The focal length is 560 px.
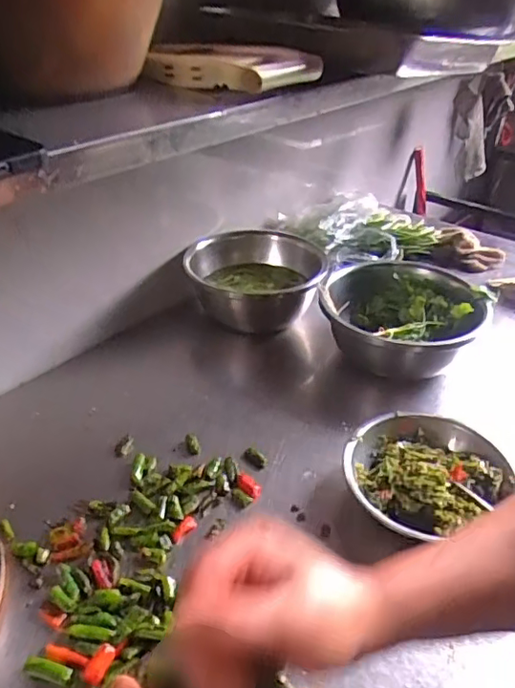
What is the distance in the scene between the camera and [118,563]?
1.856 ft

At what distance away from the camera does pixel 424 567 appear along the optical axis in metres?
0.312

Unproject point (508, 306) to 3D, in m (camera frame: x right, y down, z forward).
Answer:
(0.456, -0.068, 1.010)

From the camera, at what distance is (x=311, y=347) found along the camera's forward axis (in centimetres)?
100.2

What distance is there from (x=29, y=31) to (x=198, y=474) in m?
0.474

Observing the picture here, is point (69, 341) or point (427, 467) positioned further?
point (69, 341)

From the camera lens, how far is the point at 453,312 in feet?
2.832

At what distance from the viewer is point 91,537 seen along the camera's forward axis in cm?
59.3

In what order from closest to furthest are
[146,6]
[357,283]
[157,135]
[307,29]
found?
[157,135]
[146,6]
[307,29]
[357,283]

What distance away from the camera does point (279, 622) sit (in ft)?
0.852

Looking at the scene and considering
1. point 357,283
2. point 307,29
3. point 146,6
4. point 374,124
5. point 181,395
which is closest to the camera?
point 146,6

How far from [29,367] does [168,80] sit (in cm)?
44.2

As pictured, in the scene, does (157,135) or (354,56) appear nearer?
(157,135)

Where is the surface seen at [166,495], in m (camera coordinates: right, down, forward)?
(-0.102, 0.170, 0.628)

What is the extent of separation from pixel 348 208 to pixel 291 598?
98.0 cm

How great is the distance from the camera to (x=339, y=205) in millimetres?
1137

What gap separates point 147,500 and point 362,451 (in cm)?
25.9

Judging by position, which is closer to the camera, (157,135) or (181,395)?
(157,135)

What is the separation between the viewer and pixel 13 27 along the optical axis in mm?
477

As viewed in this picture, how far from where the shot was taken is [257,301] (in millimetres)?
829

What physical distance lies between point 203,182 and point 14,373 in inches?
27.40

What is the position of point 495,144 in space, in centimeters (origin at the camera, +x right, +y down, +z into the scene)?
(79.0, -66.2, 185.3)

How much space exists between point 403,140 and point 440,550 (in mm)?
1793
